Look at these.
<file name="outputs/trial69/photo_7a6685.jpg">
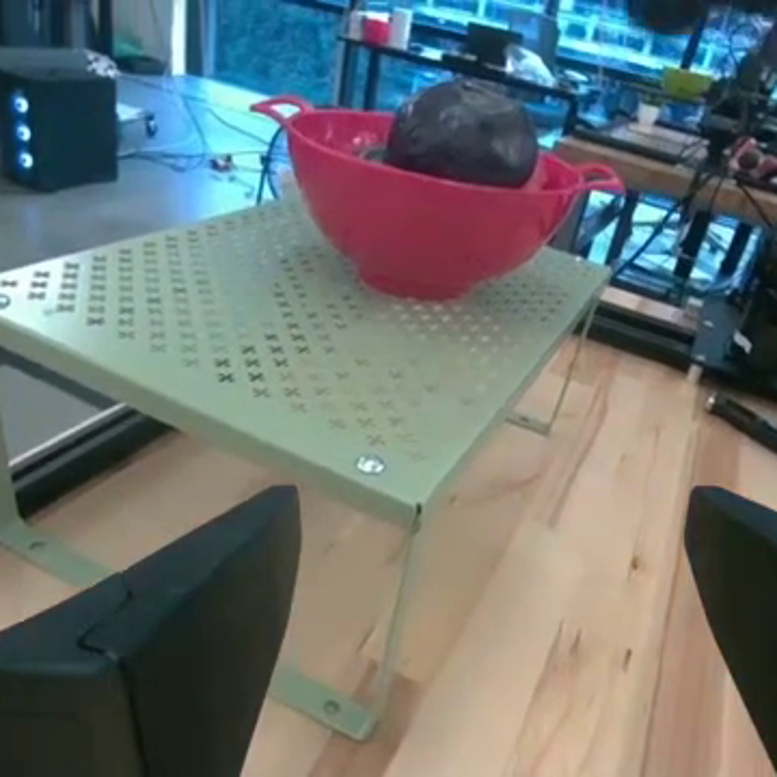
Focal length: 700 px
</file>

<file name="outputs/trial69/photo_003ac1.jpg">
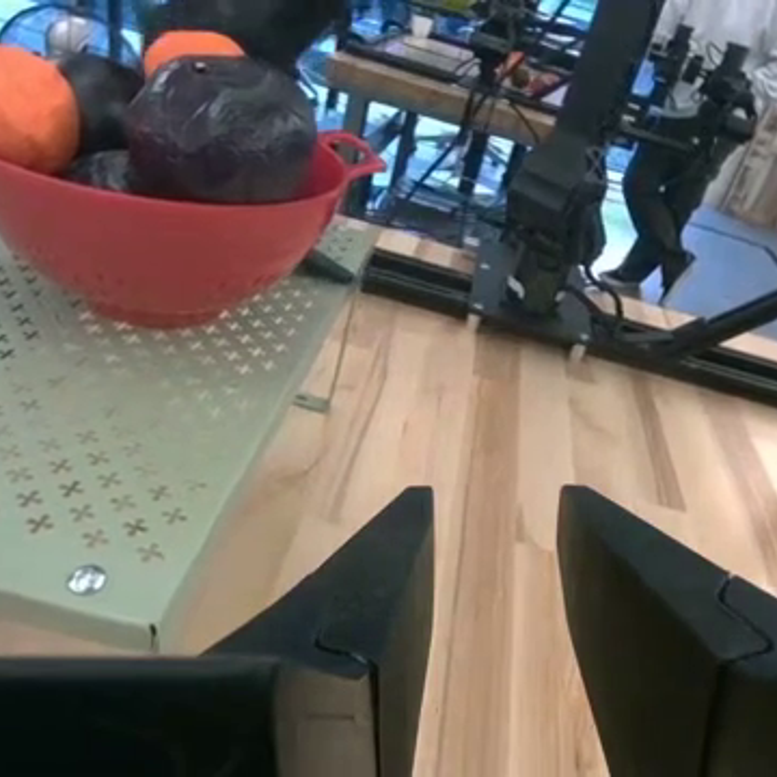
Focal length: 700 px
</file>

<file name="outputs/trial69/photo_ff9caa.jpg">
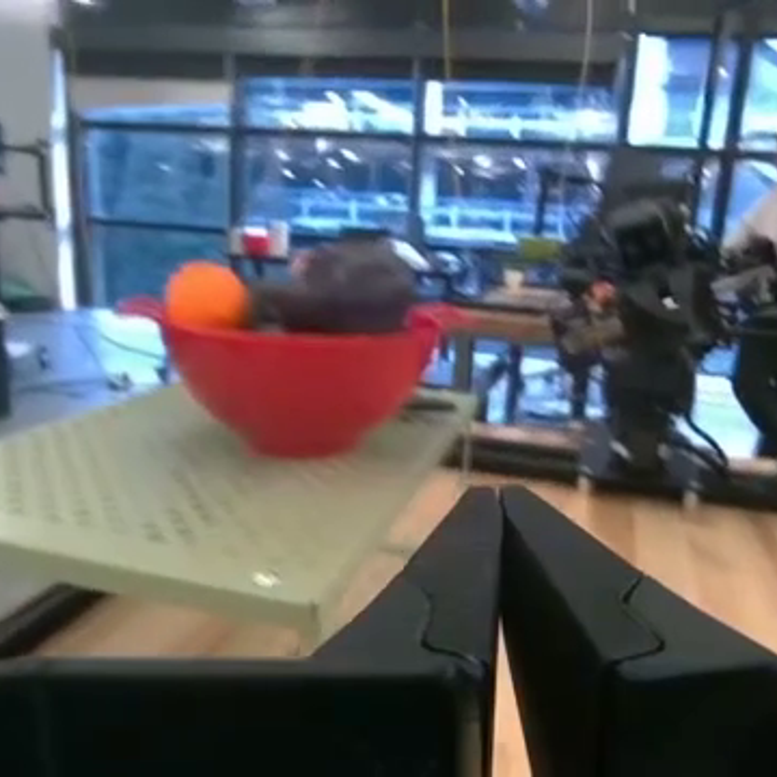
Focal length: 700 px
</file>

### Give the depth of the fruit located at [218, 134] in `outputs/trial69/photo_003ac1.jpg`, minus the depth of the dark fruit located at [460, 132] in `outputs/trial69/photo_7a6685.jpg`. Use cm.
-5.3 cm

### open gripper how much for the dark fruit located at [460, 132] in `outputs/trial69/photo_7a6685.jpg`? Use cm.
~6.5 cm

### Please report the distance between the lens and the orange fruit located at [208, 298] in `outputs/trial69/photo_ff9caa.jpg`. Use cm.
~35.3 cm

